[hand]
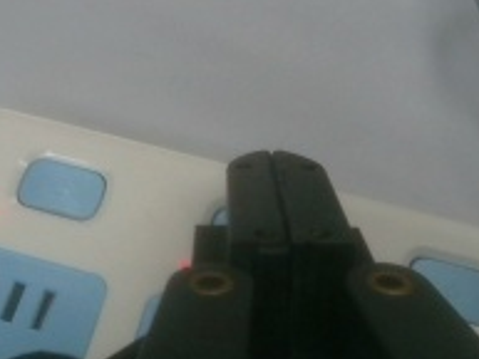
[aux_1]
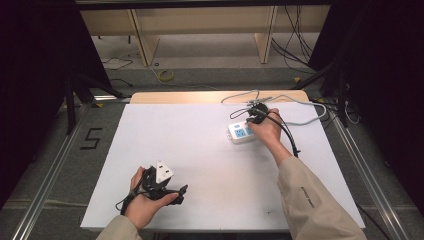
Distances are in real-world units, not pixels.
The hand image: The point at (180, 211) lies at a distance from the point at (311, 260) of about 4.4 centimeters.
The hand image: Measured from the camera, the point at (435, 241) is 11.6 centimeters away.
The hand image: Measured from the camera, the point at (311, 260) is 7.7 centimeters away.
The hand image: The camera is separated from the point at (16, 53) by 16.2 centimeters.
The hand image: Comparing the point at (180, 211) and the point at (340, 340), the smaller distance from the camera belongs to the point at (340, 340).
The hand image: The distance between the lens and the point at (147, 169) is 11.8 centimeters.
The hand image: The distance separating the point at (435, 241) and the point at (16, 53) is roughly 13.0 centimeters.
